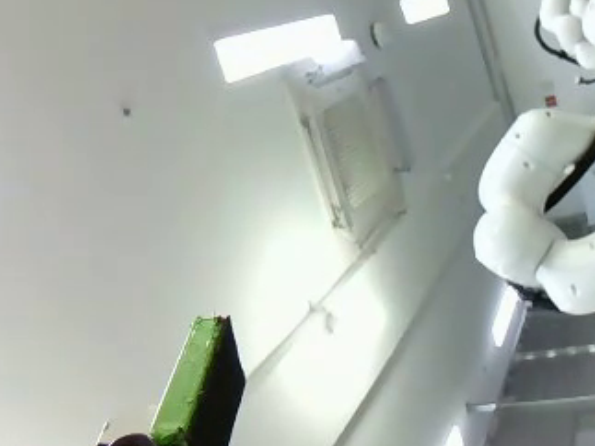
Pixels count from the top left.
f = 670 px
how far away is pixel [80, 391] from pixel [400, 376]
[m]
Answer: Approximately 2.07 meters
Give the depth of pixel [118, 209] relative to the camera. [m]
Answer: Approximately 2.08 meters
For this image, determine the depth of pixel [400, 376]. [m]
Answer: Approximately 3.53 meters
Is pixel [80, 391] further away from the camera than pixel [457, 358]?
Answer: No
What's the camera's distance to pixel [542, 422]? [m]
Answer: Approximately 4.33 meters
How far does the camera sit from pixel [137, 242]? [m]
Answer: Approximately 2.13 meters
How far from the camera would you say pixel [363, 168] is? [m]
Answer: Approximately 3.36 meters
